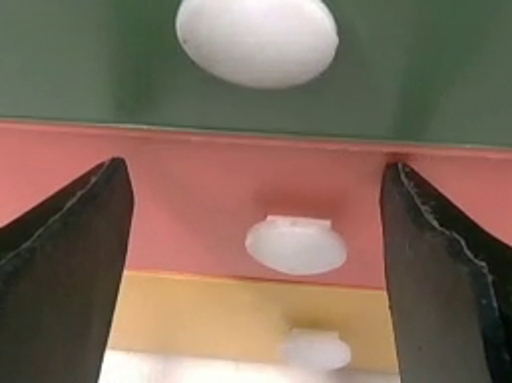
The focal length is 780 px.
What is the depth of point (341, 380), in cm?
25.6
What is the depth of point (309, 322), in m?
0.215
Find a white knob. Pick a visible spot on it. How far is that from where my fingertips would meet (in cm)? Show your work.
Where the fingertips would meet: at (254, 182), depth ≈ 14.9 cm
White knob: at (254, 28), depth ≈ 10.1 cm
Ahead = object depth - fingertip depth = 10.1 - 14.9 = -4.8 cm
Right of the fingertips ≈ 0.2 cm
Down from the fingertips ≈ -2.5 cm
Distance = √(ahead² + right² + down²) = √((-4.8)² + 0.2² + (-2.5)²) = 5.4 cm
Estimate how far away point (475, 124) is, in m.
0.124
